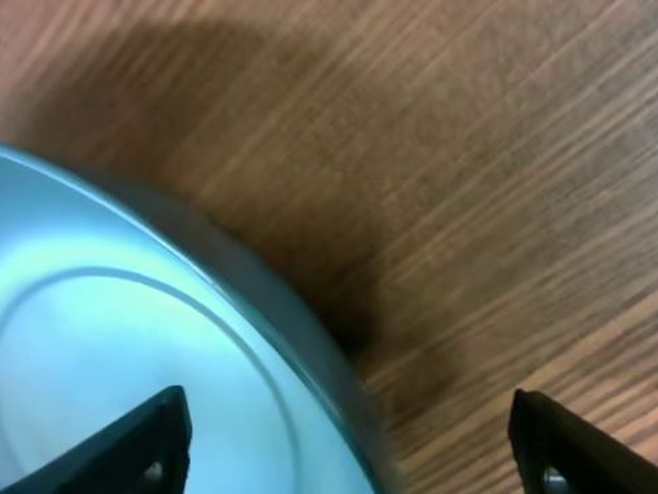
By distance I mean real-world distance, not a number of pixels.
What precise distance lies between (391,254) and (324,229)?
1.8 centimetres

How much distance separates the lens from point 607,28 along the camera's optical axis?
0.086m

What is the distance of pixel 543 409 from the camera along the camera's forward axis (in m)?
0.079

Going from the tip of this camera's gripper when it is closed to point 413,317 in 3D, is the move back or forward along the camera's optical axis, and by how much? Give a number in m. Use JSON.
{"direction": "forward", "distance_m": 0.018}

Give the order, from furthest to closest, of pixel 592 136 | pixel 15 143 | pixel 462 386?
1. pixel 15 143
2. pixel 462 386
3. pixel 592 136

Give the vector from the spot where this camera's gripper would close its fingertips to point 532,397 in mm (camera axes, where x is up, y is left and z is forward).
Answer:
(5, -33, -10)

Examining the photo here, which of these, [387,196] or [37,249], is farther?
[37,249]

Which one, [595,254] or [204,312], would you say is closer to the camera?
[595,254]

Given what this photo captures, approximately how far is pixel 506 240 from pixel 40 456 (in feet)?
0.562

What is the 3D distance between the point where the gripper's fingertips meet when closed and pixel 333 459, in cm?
3.8

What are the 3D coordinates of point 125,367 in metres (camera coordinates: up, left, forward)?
(-0.036, 0.061, 0.139)

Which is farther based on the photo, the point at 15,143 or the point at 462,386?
the point at 15,143

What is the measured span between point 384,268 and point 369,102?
0.132 ft

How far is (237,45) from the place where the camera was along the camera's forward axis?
0.110 meters

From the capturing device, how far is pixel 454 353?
4.40 inches

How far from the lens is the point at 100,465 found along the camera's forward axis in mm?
65

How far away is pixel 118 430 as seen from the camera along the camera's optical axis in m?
0.074

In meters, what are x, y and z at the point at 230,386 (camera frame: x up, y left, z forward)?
(-0.040, 0.028, 0.129)

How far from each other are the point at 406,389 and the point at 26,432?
13.4 cm

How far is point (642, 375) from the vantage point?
0.326 feet

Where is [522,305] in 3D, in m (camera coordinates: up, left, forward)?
(-0.014, -0.047, 0.104)

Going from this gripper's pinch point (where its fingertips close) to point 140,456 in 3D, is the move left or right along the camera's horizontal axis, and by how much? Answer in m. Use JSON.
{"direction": "left", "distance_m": 0.038}

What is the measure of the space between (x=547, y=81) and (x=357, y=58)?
1.67 inches

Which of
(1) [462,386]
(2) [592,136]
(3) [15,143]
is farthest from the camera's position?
(3) [15,143]

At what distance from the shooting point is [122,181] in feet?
0.397

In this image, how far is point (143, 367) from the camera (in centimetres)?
13.7

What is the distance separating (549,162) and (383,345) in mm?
61
